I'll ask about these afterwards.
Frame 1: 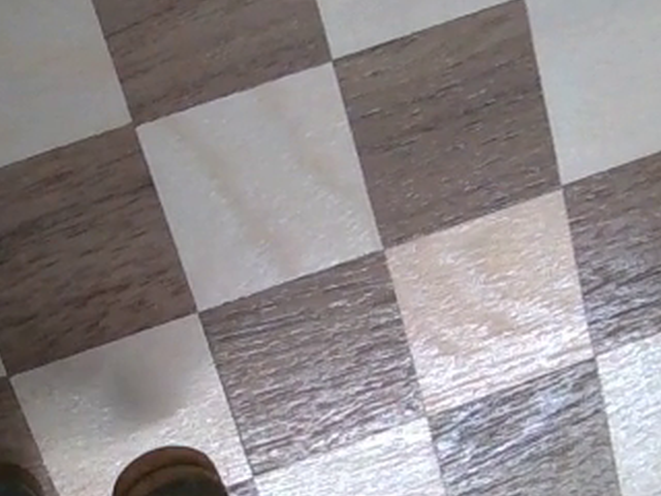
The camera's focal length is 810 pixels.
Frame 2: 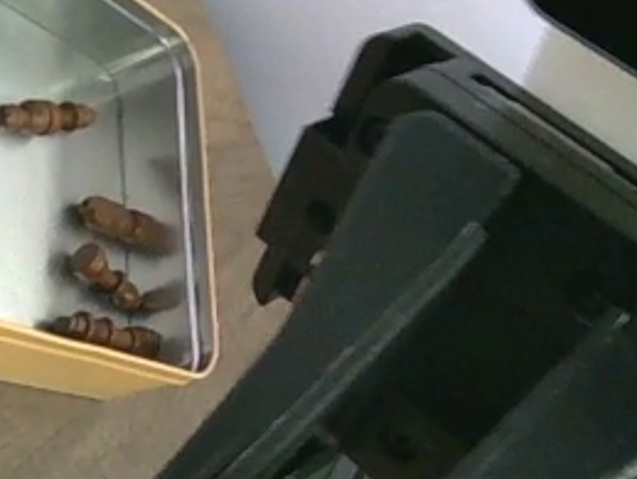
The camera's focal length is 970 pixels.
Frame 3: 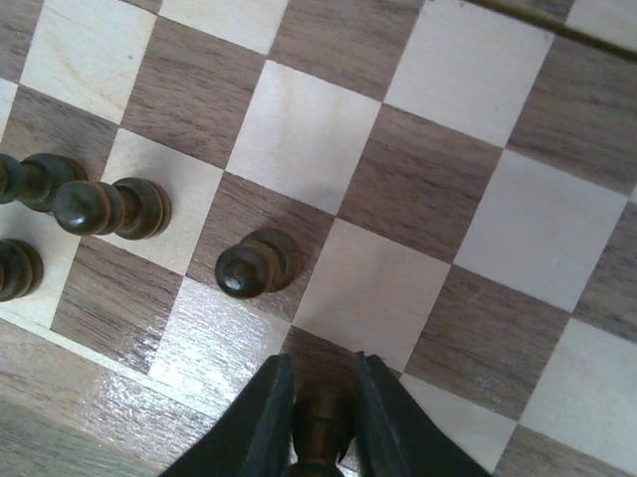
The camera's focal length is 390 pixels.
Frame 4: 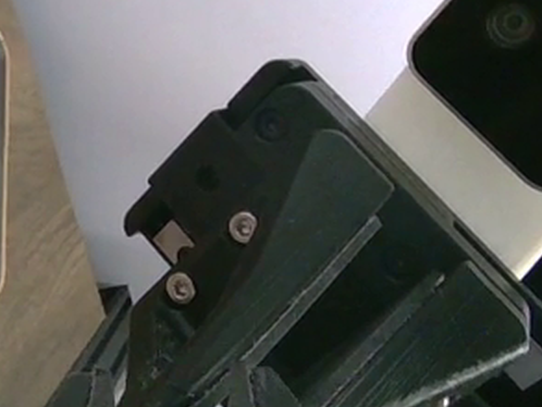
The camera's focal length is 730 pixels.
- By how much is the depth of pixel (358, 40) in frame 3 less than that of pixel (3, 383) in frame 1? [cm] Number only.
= 2.4
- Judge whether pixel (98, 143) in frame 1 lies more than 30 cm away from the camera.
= no
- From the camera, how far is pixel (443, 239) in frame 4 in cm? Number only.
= 15.4
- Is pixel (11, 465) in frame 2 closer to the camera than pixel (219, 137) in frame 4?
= no
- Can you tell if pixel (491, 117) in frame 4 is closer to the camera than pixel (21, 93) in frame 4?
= yes
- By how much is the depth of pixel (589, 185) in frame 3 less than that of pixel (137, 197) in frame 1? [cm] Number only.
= 2.9
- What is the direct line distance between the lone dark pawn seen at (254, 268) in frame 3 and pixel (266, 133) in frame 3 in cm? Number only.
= 4.0
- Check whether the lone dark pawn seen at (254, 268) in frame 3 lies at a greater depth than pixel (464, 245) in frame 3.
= no
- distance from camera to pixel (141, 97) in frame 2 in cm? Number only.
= 50.9
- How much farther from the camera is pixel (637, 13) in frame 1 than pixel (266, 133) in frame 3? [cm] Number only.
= 3.8
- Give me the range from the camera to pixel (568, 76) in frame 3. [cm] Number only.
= 8.9
